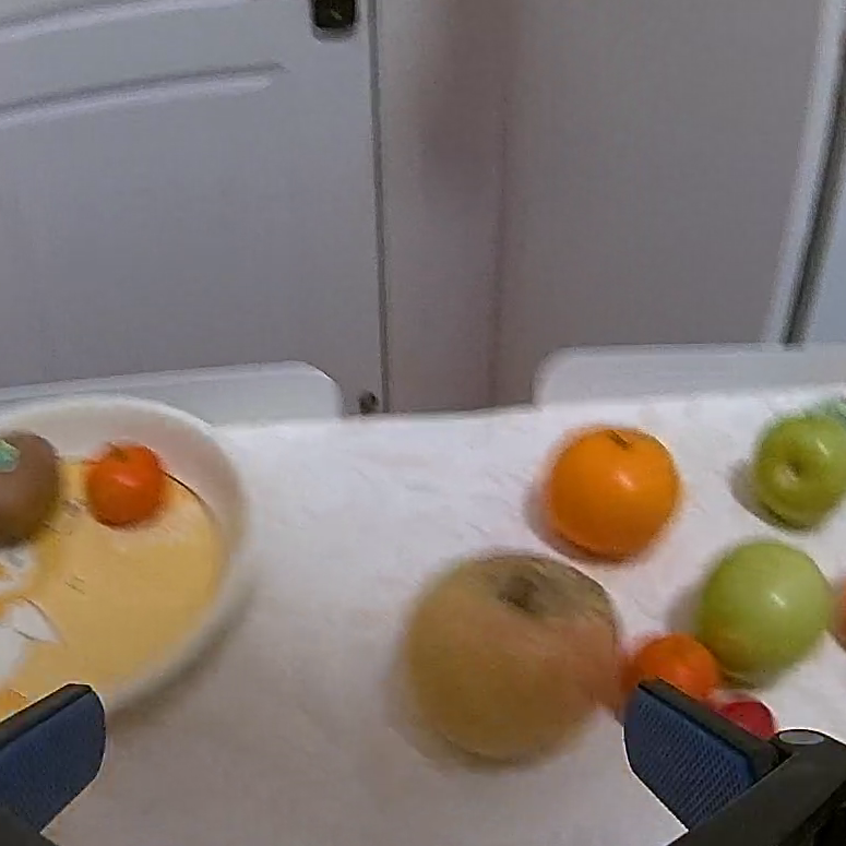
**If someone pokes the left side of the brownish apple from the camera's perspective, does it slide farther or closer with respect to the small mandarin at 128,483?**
farther

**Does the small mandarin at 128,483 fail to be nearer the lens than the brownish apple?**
yes

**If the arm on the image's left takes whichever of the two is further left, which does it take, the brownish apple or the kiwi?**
the kiwi

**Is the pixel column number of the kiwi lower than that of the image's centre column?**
yes

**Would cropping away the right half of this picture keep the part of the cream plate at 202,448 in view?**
yes

